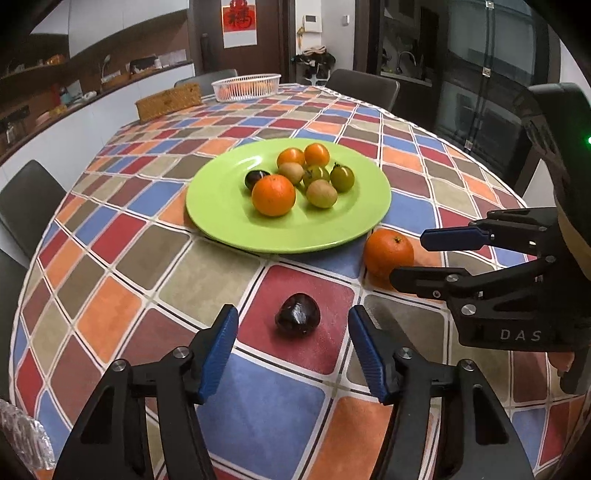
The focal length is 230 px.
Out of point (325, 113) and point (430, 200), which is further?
point (325, 113)

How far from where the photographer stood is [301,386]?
119 mm

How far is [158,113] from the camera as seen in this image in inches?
24.12

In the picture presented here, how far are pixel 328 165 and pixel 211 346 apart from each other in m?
0.254

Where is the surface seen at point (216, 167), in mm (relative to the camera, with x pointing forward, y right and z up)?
(256, -94, 103)

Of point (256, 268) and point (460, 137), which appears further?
point (460, 137)

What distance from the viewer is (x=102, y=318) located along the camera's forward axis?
141 mm

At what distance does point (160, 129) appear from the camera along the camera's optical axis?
497 mm

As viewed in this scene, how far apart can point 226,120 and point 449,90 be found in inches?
52.55

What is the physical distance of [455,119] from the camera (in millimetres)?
937

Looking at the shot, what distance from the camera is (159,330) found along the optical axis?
0.459ft

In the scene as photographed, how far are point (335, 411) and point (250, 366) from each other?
0.059 metres

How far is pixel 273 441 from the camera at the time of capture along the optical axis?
95mm

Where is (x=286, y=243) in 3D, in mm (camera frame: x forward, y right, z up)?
(170, -5, 6)

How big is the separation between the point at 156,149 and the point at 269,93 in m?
0.490

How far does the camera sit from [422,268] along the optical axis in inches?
4.72

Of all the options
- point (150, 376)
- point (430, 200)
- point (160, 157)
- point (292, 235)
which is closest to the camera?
point (150, 376)

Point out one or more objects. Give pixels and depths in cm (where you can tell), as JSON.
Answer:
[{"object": "green plate", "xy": [229, 218], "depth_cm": 19.9}, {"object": "crinkled plastic package", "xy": [22, 432]}, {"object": "loose orange", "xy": [388, 251], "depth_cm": 15.0}, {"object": "white basket", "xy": [246, 86], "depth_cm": 60.3}, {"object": "loose dark plum", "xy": [297, 315], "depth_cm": 12.9}, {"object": "wicker box", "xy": [168, 102], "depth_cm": 60.3}]
